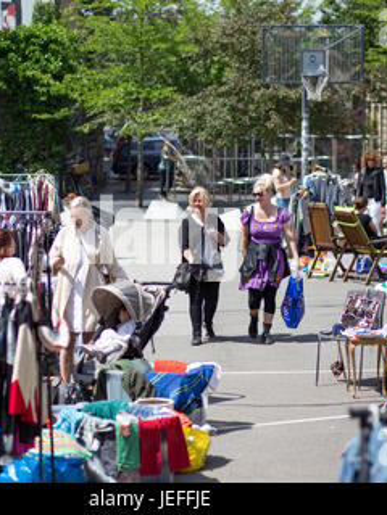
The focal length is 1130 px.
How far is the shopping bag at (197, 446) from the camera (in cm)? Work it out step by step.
Edges: (196, 426), (197, 471)
Real size ≈ 33.6 cm
Size in pixels = √((197 - 196)² + (471 - 426)²) = 45 px
Depth = focal length · real size / size in pixels = 1130 · 33.6 / 45 = 843.7 cm
